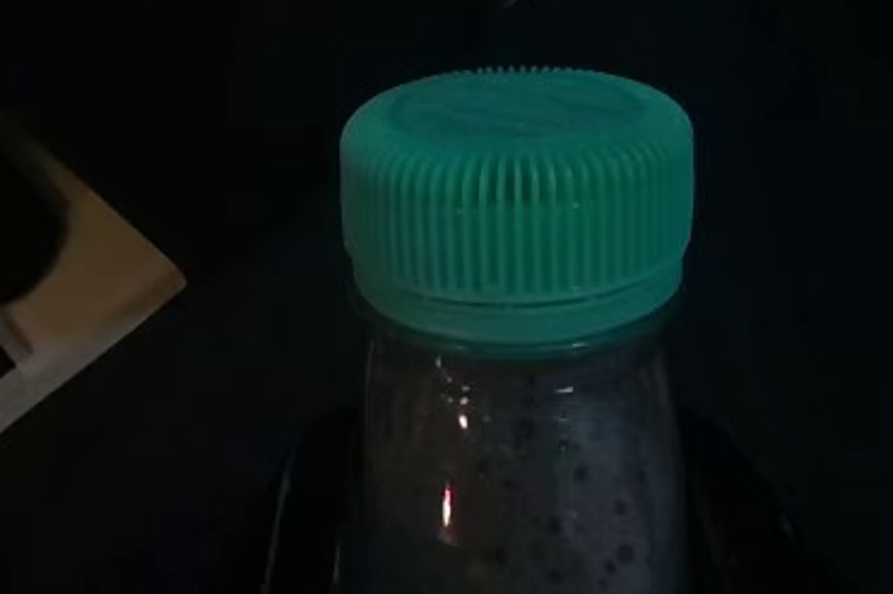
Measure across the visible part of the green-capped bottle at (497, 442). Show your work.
Real span ≈ 2.6 cm
Endpoints: (363, 443), (678, 442)
Apparent span = √((678 - 363)² + (443 - 442)²) = 315 px
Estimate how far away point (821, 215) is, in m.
0.670
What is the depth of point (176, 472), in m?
0.641
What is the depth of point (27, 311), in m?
0.673
